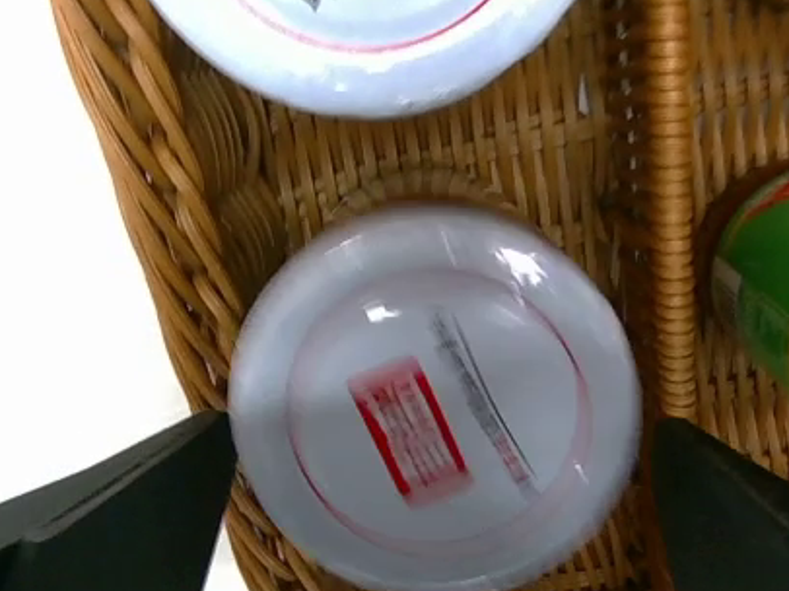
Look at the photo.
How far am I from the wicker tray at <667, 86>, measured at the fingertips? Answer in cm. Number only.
8

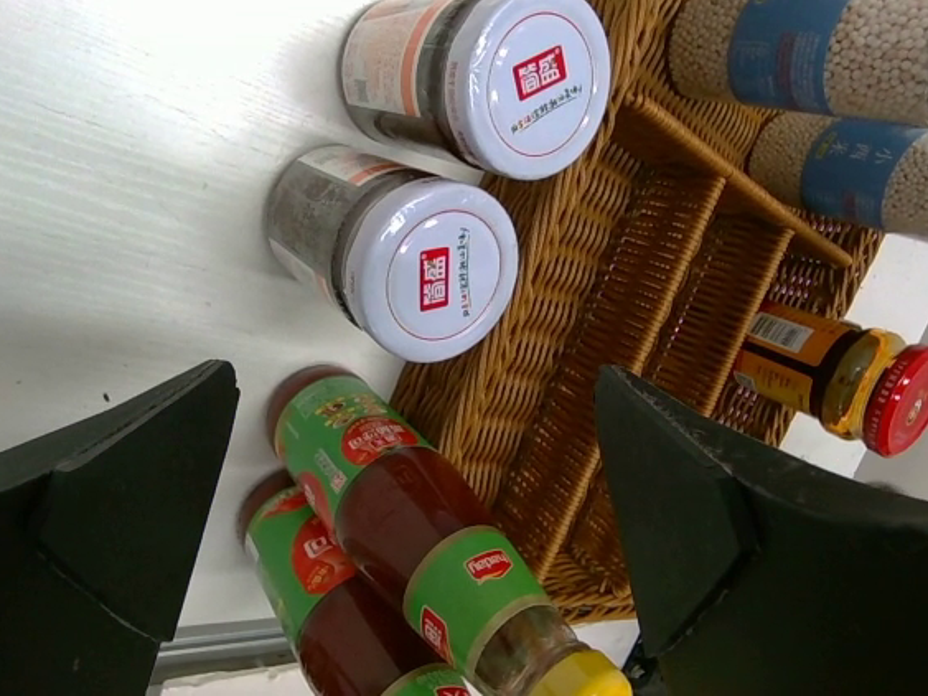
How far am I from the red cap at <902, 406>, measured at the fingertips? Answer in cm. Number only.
31

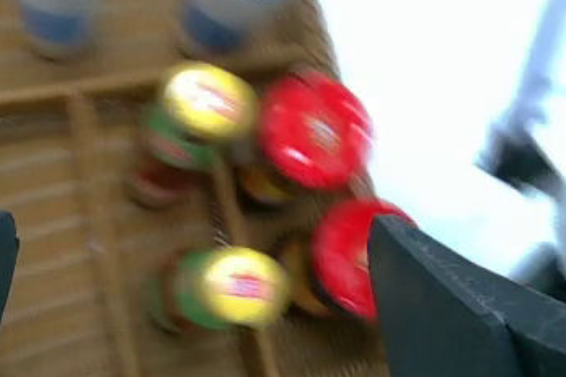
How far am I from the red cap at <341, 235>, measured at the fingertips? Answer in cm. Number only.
23

